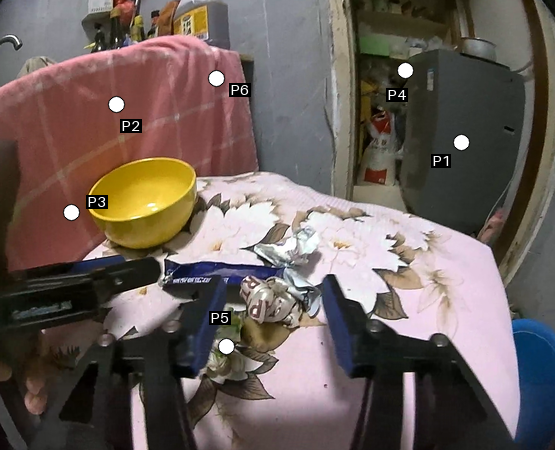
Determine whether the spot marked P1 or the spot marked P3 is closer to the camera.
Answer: the spot marked P3
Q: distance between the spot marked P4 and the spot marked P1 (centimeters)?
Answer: 84.6 cm
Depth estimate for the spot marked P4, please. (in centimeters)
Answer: 113.3 cm
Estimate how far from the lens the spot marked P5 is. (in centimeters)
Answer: 13.2 cm
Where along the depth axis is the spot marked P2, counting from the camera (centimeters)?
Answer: 21.6 cm
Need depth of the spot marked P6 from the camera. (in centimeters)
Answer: 36.8 cm
